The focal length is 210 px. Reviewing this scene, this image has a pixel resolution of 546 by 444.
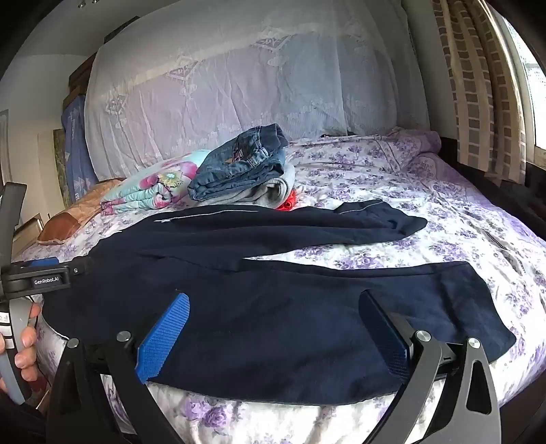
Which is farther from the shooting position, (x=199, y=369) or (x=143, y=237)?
(x=143, y=237)

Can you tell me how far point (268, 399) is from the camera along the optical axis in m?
0.121

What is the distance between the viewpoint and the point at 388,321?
76 millimetres

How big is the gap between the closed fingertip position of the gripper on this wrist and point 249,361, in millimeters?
82

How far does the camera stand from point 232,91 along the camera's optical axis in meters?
0.788

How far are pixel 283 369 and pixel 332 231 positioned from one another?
23.7 cm

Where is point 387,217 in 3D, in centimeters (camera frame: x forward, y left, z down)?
(37.2, -22.6, -2.9)

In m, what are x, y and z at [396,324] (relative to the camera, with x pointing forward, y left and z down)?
(0.072, -0.052, 0.040)

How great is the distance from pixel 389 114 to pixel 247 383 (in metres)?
1.014

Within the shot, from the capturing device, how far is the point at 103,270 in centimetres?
28.0

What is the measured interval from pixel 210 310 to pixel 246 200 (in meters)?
0.299

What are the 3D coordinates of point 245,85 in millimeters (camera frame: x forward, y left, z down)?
(766, 125, -657)

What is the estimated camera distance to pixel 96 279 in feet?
0.863

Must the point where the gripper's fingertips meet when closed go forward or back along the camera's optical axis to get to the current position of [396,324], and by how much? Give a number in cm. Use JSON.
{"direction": "back", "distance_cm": 5.7}

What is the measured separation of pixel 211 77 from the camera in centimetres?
75.0

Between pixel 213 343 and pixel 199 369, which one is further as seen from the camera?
pixel 213 343

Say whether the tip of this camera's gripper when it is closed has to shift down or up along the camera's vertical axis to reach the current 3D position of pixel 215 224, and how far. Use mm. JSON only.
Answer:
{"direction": "up", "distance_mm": 51}

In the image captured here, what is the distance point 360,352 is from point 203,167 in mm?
476

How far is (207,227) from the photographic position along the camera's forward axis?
402 millimetres

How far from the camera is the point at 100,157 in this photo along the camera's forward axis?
35.24 inches

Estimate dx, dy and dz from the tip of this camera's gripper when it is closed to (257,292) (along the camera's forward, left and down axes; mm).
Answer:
(107, 20, 33)

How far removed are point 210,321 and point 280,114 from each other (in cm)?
85.0

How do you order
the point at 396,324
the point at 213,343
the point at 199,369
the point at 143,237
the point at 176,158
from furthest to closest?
the point at 176,158
the point at 143,237
the point at 213,343
the point at 199,369
the point at 396,324

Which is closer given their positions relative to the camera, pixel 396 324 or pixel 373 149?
pixel 396 324

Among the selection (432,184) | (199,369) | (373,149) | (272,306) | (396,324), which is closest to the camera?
(396,324)

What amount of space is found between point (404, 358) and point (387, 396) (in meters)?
0.106

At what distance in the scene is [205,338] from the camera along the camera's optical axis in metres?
0.181
